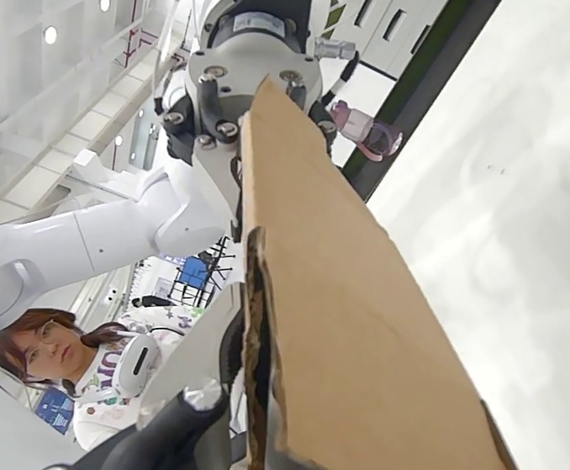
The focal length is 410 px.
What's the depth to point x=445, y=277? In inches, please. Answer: 14.7
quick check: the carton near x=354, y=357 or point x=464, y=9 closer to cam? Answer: carton near x=354, y=357
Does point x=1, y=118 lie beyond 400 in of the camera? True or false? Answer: False.
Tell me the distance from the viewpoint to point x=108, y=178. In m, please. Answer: 5.496
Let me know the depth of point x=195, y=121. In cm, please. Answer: 20.4
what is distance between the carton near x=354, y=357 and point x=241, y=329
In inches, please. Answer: 1.3
